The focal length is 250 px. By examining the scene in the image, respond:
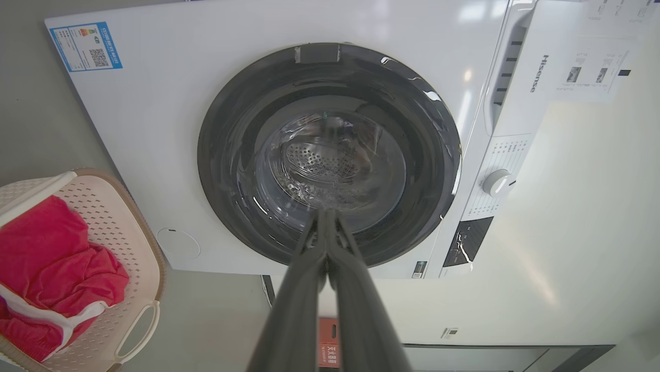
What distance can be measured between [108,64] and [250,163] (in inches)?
12.86

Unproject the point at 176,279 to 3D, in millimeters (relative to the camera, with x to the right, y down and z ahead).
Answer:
(-525, 282, 857)

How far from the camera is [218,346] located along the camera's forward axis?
1116 mm

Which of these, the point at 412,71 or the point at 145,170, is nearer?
the point at 412,71

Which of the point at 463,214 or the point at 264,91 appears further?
the point at 463,214

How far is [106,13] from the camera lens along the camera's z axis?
425mm

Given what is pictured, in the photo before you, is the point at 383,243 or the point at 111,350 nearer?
the point at 111,350

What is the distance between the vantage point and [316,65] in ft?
1.386

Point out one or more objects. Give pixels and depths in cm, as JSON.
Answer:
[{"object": "blue sticker", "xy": [86, 46], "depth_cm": 45.5}]

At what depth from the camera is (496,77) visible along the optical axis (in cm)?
46.7

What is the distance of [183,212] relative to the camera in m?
0.646

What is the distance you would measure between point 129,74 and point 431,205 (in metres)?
0.673

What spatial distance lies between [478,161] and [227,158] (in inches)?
21.33

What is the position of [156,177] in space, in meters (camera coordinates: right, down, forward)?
(-0.411, -0.047, 0.595)

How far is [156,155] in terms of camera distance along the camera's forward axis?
56.3cm

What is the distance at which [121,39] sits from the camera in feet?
1.462

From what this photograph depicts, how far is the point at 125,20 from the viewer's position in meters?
0.430

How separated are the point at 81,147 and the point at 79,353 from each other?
0.415 m
